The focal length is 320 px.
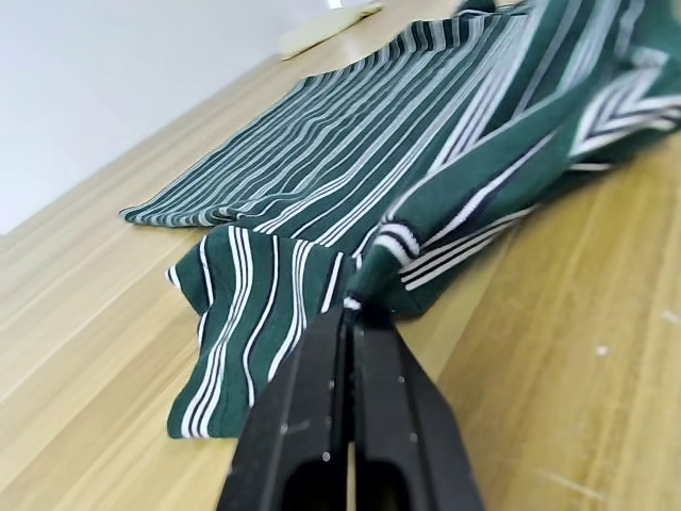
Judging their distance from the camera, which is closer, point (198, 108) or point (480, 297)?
point (480, 297)

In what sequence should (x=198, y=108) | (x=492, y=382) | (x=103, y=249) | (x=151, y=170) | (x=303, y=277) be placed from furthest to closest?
(x=198, y=108), (x=151, y=170), (x=103, y=249), (x=303, y=277), (x=492, y=382)

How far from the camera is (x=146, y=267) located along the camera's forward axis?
24.5cm

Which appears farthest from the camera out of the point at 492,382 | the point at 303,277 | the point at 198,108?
the point at 198,108

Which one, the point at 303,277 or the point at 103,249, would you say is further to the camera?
the point at 103,249

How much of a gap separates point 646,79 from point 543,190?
0.192 ft

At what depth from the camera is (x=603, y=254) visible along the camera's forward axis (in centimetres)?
11.8

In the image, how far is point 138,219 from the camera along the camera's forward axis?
31.4 centimetres

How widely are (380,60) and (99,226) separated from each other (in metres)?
0.368

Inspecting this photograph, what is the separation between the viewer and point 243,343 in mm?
131

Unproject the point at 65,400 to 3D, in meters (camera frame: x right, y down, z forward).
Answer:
(-0.149, 0.068, 0.171)

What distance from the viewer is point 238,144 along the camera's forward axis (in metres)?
0.366

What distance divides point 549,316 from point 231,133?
41.1cm

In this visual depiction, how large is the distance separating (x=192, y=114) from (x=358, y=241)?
559mm

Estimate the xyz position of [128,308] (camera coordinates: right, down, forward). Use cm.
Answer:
(-14.2, 2.3, 21.3)

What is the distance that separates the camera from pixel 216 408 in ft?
0.415

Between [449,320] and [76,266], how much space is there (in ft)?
1.123

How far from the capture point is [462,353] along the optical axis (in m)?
0.112

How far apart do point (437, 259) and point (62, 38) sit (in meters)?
0.654

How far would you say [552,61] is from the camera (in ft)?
0.552

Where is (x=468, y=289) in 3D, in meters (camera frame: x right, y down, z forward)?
(0.049, 0.006, 0.127)

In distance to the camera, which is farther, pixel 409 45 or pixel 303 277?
pixel 409 45

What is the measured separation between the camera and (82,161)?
0.511 m
